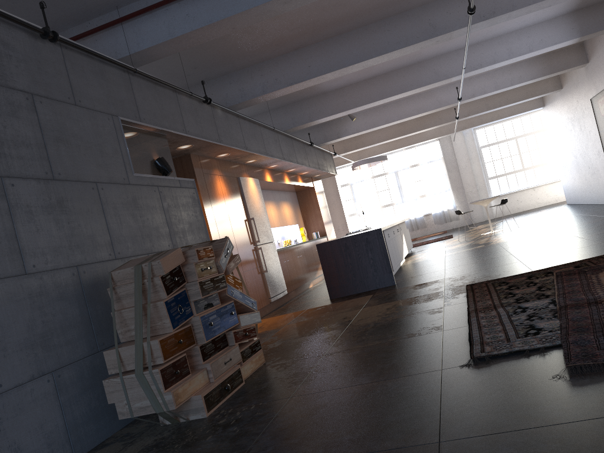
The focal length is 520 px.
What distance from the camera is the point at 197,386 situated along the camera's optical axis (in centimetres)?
396

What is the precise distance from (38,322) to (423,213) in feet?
63.8

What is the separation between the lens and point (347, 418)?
307 centimetres

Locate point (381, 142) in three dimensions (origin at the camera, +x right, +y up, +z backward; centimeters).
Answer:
(180, 302, -1652)

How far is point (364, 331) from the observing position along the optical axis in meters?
5.44

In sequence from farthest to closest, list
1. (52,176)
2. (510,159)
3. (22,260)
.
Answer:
(510,159), (52,176), (22,260)

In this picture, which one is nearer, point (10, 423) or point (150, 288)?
point (10, 423)

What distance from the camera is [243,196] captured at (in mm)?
9137

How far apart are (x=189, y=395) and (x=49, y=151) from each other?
2.20m

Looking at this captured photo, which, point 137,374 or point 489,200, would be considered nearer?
point 137,374

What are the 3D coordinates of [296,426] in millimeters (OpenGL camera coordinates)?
(-168, -1140, -3164)

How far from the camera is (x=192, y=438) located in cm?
343

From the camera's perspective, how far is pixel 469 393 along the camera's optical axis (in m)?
2.97

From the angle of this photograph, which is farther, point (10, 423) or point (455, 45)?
point (455, 45)

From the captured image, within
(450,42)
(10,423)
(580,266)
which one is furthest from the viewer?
(450,42)

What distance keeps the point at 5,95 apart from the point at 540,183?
20461 millimetres

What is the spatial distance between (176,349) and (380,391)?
1.57 metres

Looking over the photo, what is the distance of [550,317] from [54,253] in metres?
3.81

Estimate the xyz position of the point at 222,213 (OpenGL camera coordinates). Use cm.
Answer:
(-159, 39, -817)

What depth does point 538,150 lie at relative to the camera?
68.7ft

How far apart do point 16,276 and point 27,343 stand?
0.45 m

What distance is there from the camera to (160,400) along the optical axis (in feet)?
12.0

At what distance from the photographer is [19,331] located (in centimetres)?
343
